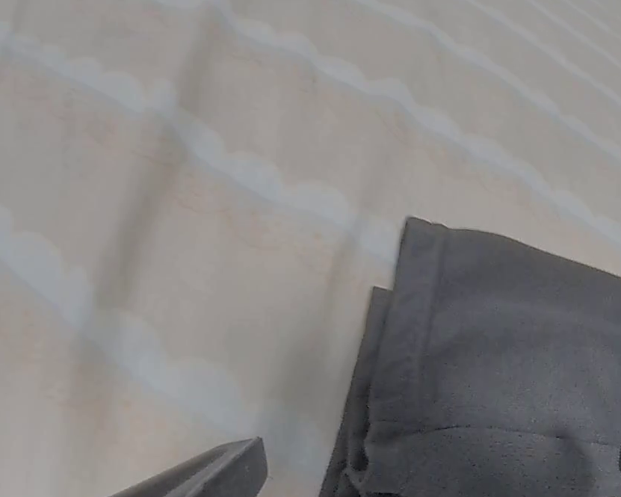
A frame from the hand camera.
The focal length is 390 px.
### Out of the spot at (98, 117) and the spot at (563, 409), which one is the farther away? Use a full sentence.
Out of the spot at (98, 117) and the spot at (563, 409), the one further from the camera is the spot at (98, 117).

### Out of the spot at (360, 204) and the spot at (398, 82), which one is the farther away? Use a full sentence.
Out of the spot at (360, 204) and the spot at (398, 82), the one further from the camera is the spot at (398, 82).

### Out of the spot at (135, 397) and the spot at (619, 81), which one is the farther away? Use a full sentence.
Out of the spot at (135, 397) and the spot at (619, 81), the one further from the camera is the spot at (619, 81).

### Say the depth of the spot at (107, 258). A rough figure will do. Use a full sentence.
Relative to the camera, the spot at (107, 258) sits at a depth of 135 millimeters.

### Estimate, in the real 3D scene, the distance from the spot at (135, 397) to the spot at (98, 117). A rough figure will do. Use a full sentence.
The spot at (98, 117) lies at a distance from the spot at (135, 397) of about 117 millimeters.

